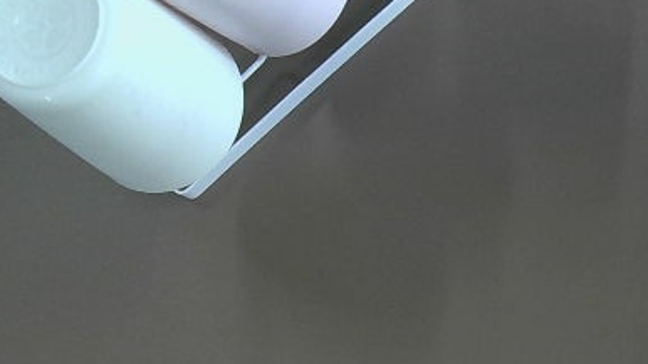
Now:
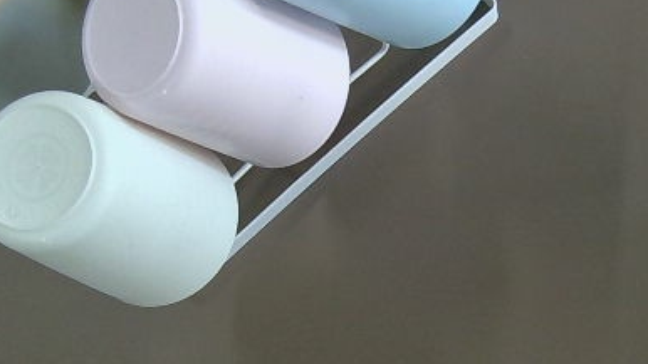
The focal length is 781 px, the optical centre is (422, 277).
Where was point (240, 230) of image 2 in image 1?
[242, 135]
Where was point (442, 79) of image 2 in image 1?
out of view
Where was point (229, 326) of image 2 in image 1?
[232, 230]
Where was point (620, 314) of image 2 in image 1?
[622, 215]
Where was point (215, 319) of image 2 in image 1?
[218, 224]
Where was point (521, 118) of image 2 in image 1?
[525, 22]
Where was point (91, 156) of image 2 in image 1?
[97, 14]
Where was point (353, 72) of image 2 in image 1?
out of view
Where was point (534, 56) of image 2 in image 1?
out of view
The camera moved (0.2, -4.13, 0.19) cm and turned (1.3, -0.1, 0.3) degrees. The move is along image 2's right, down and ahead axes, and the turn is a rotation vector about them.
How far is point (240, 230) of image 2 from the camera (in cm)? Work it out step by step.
In image 1: (242, 135)
Lens distortion: small
Corrected for the turn = (242, 135) rotated by (-1.3, 0.1, -0.3) degrees = (243, 154)
Shift in y = 154 - 230 = -76 px
Pixels from centre = 154 - 277 = -123 px
Depth = (focal length * move down - pixels from centre * move ahead) / shift = (781 * (-4.13) - (-123) * 0.19) / (-76) = (-3225.53 - (-23.37)) / (-76) = -3202.16 / (-76) = 42.1 cm
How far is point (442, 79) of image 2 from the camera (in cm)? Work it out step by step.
In image 1: out of view, so can't triangulate
Depth: about 41.6 cm
